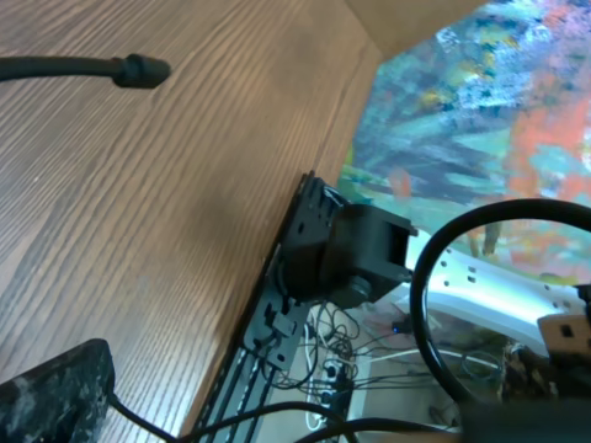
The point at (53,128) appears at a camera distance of 344 millimeters.
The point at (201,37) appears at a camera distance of 478 millimeters.
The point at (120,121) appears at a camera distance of 386 millimeters.
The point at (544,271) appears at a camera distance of 1184 millimeters.
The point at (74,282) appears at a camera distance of 329 millimeters.
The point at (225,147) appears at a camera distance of 467 millimeters.
